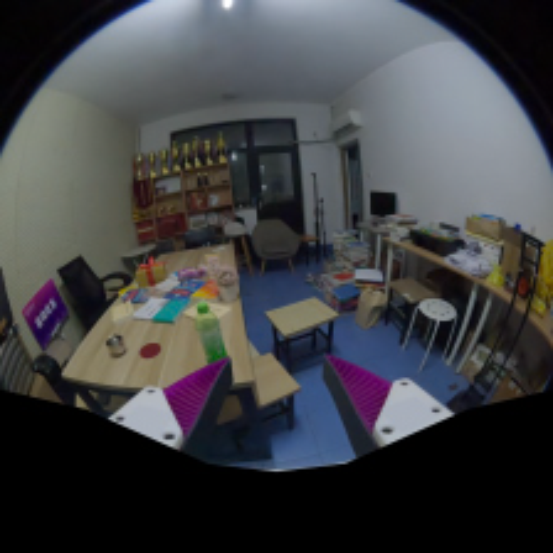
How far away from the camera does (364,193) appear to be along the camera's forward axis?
3154 millimetres

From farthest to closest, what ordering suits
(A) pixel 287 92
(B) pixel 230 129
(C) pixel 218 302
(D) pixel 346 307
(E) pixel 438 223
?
(B) pixel 230 129, (A) pixel 287 92, (D) pixel 346 307, (E) pixel 438 223, (C) pixel 218 302

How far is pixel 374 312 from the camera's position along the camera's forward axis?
6.262 feet

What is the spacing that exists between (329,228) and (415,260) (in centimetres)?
228.0

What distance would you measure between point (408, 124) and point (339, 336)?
2.445 metres

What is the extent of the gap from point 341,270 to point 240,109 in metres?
3.374

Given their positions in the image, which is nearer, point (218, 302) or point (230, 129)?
point (218, 302)

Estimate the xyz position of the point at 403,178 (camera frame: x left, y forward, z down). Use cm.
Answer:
(-150.8, 206.9, -115.5)

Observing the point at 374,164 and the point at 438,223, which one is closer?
the point at 438,223

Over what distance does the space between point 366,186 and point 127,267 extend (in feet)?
13.125

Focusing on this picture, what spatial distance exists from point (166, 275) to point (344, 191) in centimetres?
380.6

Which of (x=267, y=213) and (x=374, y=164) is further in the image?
(x=267, y=213)

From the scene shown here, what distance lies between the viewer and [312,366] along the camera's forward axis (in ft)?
5.182

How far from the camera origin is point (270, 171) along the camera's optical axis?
3675 mm

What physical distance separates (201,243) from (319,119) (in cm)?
333.3

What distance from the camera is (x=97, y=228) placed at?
1951 mm

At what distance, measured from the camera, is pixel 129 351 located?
0.636 meters

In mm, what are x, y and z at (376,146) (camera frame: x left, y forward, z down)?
(-1399, 2417, -1822)

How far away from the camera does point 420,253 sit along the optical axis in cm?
149.8

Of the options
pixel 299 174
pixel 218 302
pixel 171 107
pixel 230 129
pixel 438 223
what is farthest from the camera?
pixel 299 174

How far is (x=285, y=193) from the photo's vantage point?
3882mm

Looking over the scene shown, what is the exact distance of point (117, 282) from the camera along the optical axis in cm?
241.8

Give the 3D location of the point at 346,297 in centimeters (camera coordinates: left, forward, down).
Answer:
(-66.8, 201.4, 21.5)
